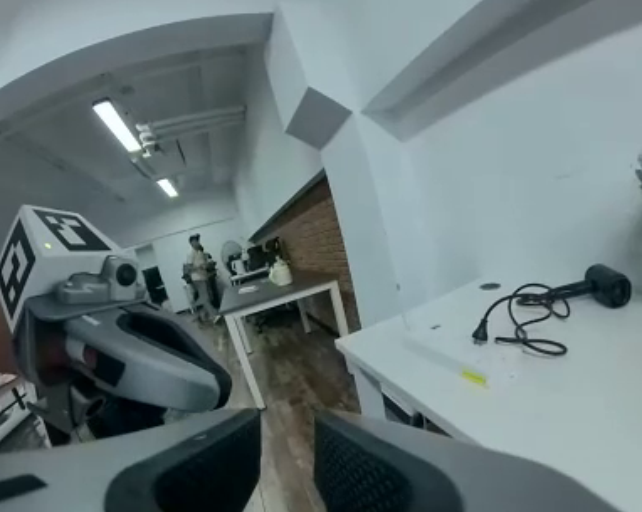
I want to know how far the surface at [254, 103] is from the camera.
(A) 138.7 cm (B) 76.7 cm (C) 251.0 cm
C
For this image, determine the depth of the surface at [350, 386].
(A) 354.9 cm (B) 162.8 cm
B
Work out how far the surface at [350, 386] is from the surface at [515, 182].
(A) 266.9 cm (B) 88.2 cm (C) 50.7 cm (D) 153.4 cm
D
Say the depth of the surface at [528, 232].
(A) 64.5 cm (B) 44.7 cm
A
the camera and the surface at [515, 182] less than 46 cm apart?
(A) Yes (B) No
B
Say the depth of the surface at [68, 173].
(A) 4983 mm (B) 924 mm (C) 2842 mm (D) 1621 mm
C
